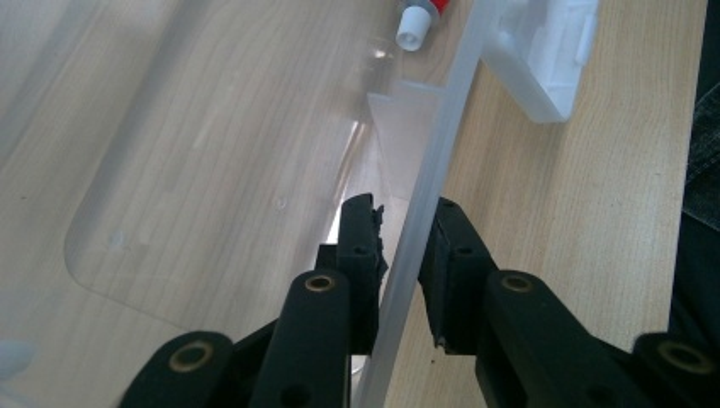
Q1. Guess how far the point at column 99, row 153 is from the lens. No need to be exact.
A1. 21 cm

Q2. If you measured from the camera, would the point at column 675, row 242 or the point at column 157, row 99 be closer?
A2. the point at column 675, row 242

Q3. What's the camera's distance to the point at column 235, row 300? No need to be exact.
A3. 18 cm

